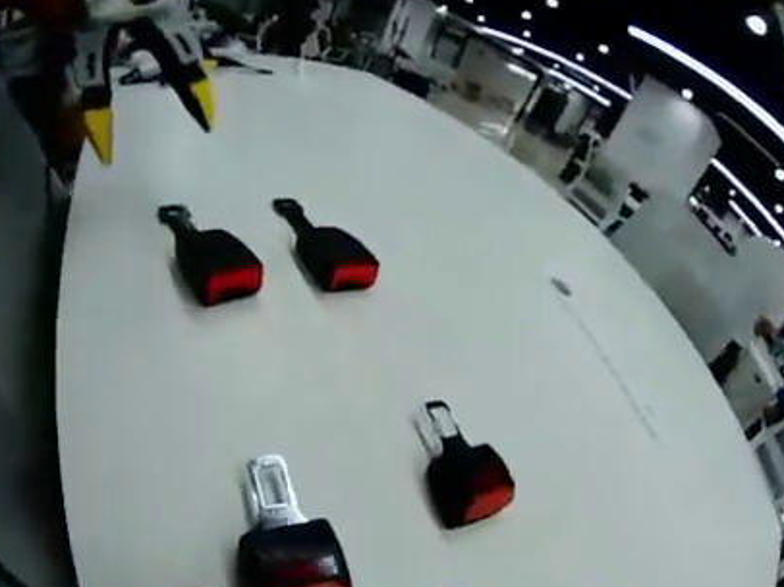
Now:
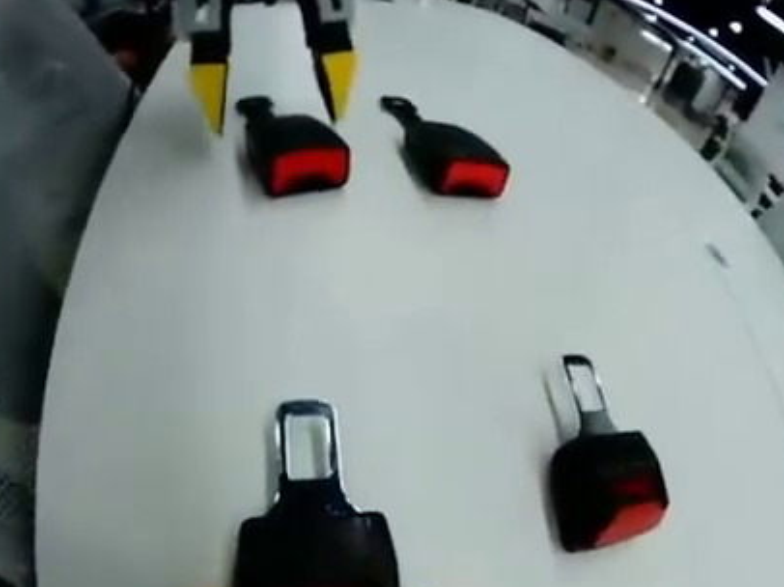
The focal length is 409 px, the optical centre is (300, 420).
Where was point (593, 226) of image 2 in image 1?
[449, 293]
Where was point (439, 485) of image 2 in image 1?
[353, 500]
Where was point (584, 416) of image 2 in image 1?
[444, 440]
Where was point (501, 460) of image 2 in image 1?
[391, 479]
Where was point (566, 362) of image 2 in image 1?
[429, 406]
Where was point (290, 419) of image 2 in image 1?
[251, 471]
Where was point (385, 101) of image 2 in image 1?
[276, 203]
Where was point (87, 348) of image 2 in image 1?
[88, 434]
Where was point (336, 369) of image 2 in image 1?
[274, 434]
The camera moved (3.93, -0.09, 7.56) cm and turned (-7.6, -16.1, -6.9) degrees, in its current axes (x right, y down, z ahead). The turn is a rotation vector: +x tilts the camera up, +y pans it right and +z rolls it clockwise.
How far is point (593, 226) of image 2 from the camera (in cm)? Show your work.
Match in image 1: (449, 293)
Lens distortion: too large to triangulate
Depth by eye ≈ 22.4 cm
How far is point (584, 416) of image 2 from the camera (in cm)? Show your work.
Match in image 1: (444, 440)
Lens distortion: too large to triangulate
Depth by eye ≈ 14.8 cm
